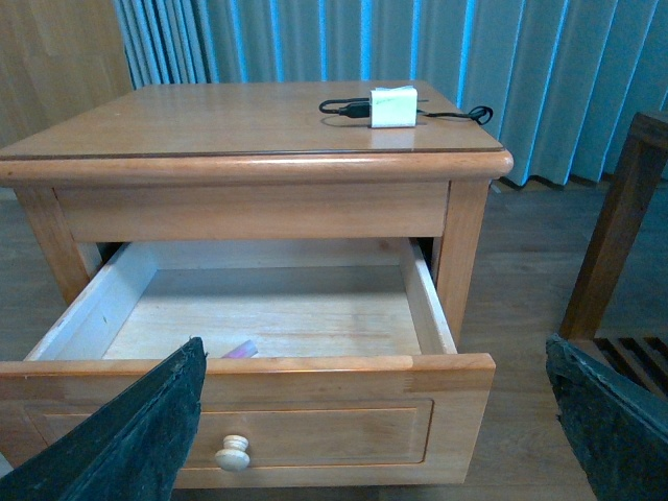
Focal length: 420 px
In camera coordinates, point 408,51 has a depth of 134 cm.
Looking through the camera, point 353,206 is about 40 cm away.
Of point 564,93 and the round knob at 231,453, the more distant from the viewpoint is point 564,93.
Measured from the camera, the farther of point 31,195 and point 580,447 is point 31,195.
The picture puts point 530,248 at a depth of 118 cm.
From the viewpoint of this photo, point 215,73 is 134 cm away.
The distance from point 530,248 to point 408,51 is 74 cm.
